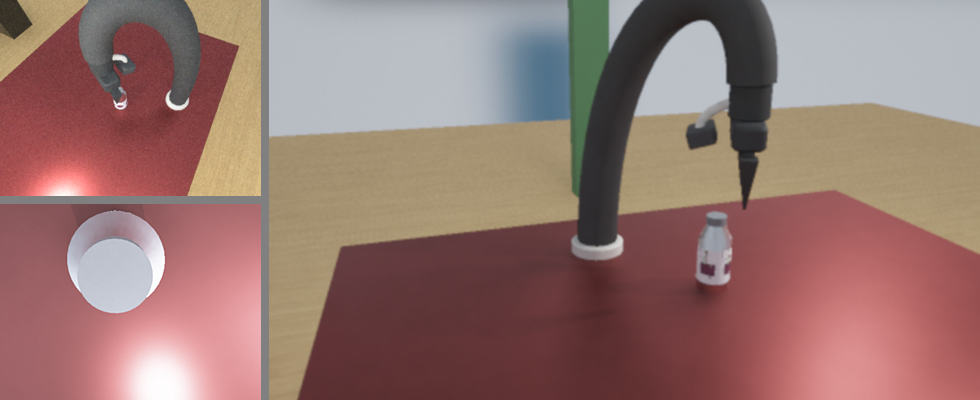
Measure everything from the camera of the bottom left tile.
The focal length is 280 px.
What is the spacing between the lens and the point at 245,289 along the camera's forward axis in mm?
237

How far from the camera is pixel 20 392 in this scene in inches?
10.24

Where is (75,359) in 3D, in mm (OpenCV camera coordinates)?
(-49, 51, 252)

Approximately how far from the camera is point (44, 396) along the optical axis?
26.2cm

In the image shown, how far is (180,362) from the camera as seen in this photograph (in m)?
0.257

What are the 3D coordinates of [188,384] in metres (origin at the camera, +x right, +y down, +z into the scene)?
(0.055, 0.078, 0.264)

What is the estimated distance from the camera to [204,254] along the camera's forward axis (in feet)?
0.743

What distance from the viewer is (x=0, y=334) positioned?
242 millimetres

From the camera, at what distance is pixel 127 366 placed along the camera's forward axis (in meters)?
0.256

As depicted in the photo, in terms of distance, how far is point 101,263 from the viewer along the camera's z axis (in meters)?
0.108

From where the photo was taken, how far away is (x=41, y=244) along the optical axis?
220 mm

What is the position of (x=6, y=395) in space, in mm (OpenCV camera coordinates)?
(-114, 86, 260)
